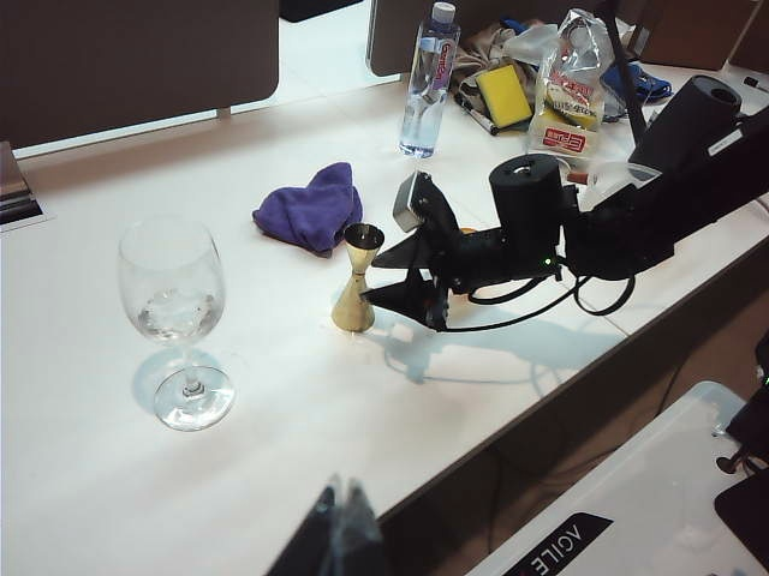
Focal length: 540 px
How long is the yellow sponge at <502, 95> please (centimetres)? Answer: 10.6 cm
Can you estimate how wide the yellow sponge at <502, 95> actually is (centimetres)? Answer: 7.5 cm
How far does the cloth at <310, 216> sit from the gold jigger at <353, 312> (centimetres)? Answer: 17.1 cm
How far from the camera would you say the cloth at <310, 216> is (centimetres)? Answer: 72.6 cm
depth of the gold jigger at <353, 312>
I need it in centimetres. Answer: 62.7 cm
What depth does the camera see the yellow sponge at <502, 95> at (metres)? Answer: 1.020 m
